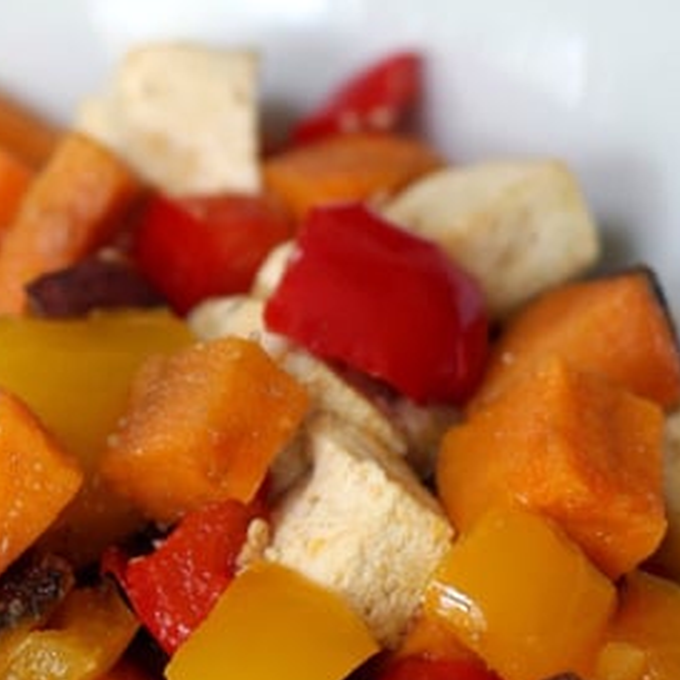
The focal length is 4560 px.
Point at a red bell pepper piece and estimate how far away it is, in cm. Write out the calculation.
Position in the image: (383, 303)
Endpoints: (298, 246), (483, 371)
Apparent span = sqrt((483 - 298)^2 + (371 - 246)^2) = 223 px
Physical span: about 2.0 cm
Depth = focal length * physical span / apparent span = 4560 * 2.0 / 223 = 40.9 cm
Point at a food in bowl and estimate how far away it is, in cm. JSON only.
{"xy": [81, 588], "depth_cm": 40.8}
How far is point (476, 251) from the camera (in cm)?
43.0
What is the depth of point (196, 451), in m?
0.40
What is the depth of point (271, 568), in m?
0.40
